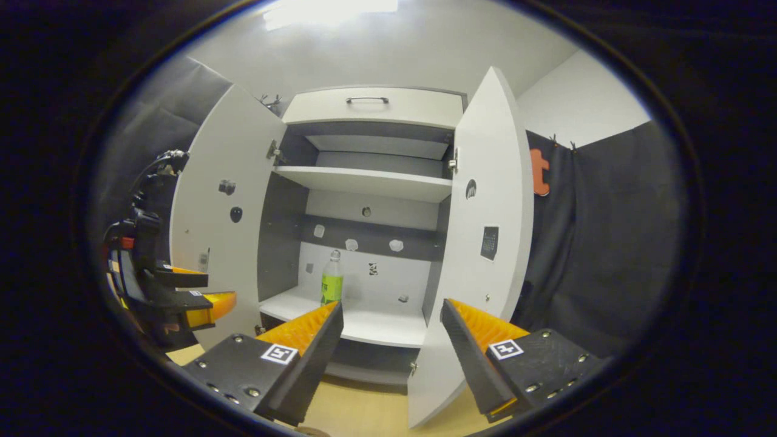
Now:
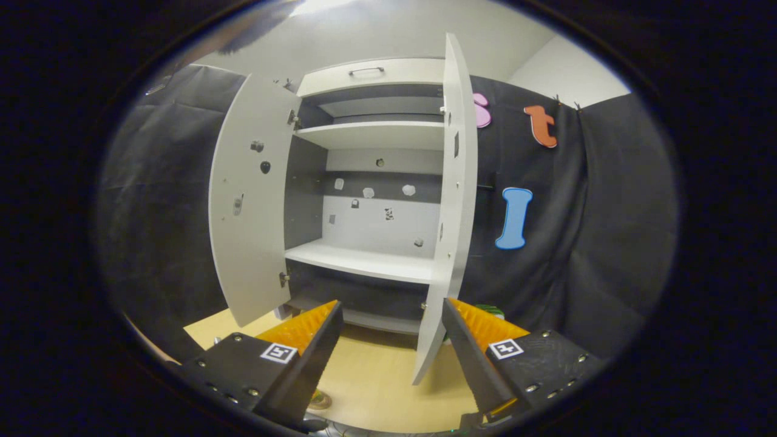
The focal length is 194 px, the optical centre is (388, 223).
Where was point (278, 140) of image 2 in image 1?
[254, 179]
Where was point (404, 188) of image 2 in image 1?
[391, 243]
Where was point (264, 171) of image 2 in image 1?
[235, 219]
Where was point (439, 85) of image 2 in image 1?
[449, 129]
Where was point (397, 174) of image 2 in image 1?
[385, 227]
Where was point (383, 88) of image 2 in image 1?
[383, 126]
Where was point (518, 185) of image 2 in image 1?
hidden
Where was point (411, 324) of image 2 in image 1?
[396, 375]
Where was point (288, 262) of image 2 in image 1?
[263, 316]
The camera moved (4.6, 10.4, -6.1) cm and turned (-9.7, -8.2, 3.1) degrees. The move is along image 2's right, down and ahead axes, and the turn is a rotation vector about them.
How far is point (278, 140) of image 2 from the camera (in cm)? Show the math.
Match in image 1: (254, 179)
Lens distortion: too large to triangulate
Estimated depth: about 44.5 cm
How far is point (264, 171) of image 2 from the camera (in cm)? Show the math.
Match in image 1: (235, 219)
Lens distortion: too large to triangulate
Estimated depth: about 42.9 cm
